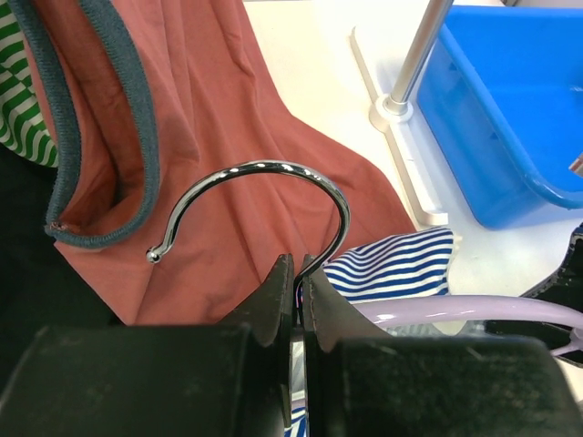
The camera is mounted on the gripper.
Question: Can you measure point x=299, y=279 to point x=451, y=302? In centimeters, please. Round it. Number only.
Answer: 7

Question: camera to point x=451, y=302 longer than camera to point x=92, y=79? Write 1 for yes and 0 for no.
Answer: 0

Question: Which has the larger depth value, point x=257, y=69 or point x=299, y=279?
Answer: point x=257, y=69

Question: Depth check: which is nearer the camera, point x=256, y=55 or point x=455, y=198?
Answer: point x=256, y=55

Question: At what distance from the camera does point x=234, y=117 appear? In centimeters, please. Round it. Number only.
Answer: 36

Question: Please estimate how far point x=234, y=117 lies from point x=455, y=198. In centimeters, please. Round it. Number only.
Answer: 31

